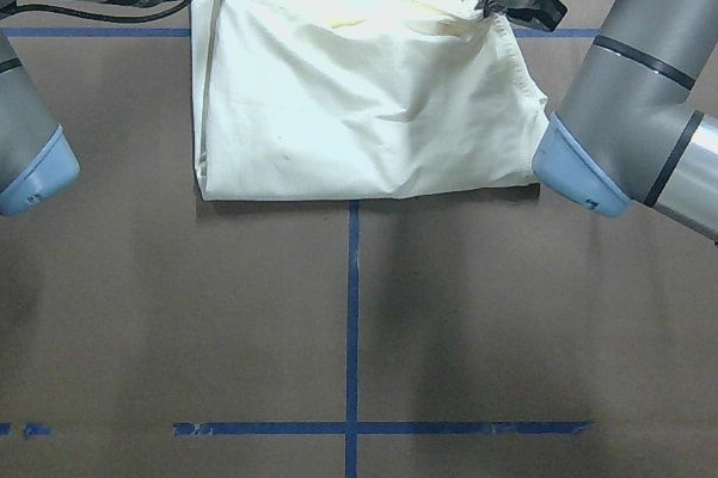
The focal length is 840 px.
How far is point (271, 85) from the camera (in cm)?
84.0
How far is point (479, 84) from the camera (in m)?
0.848
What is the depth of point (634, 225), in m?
0.824
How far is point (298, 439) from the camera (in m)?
0.755
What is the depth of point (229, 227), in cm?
82.3
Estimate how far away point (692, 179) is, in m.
0.548
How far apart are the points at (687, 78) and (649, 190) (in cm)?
8.0
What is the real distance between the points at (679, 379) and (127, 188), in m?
0.561
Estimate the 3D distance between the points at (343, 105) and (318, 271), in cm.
16.9
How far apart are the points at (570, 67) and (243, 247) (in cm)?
39.0
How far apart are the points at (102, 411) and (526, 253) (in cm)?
42.2
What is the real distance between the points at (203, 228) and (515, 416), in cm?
34.4
